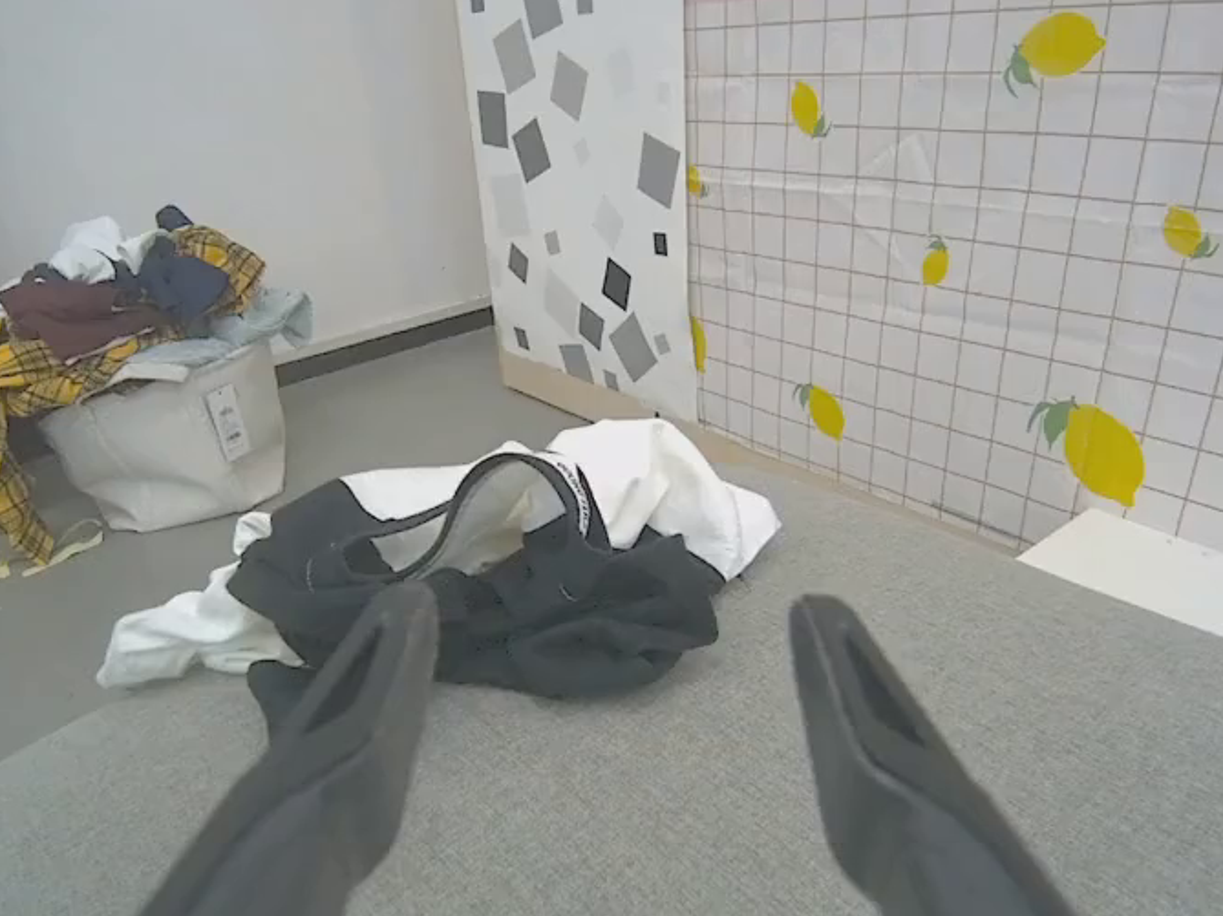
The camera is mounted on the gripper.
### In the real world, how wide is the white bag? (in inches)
The breadth of the white bag is about 13.0 in.

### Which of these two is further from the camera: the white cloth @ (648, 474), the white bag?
Comparing the white bag and the white cloth @ (648, 474), the more distant object is the white bag.

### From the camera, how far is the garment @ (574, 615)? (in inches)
From where the picture was taken, the garment @ (574, 615) is about 14.2 in away.

